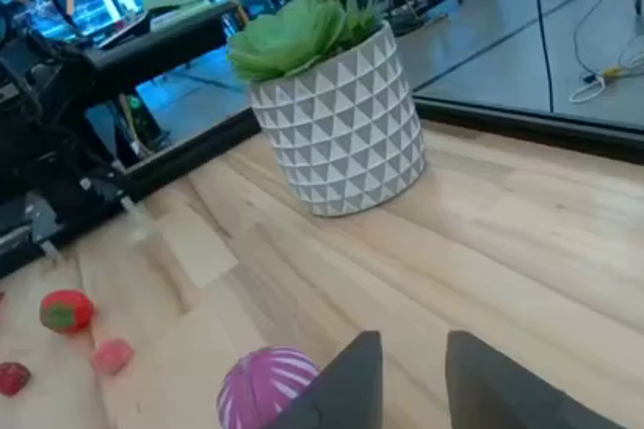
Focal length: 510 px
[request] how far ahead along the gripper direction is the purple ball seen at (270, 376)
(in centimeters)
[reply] about 12.3 cm
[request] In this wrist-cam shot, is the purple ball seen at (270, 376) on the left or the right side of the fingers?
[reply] left
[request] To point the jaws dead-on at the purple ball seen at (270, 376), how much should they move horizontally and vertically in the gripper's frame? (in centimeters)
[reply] left by 6.2 cm and down by 8.9 cm
